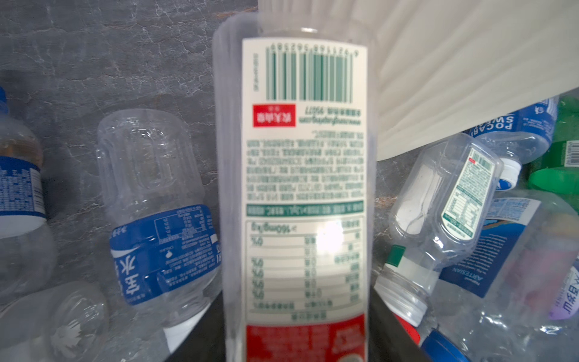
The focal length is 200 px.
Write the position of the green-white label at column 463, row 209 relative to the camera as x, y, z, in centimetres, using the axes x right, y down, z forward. [14.2, 2.4, 17.0]
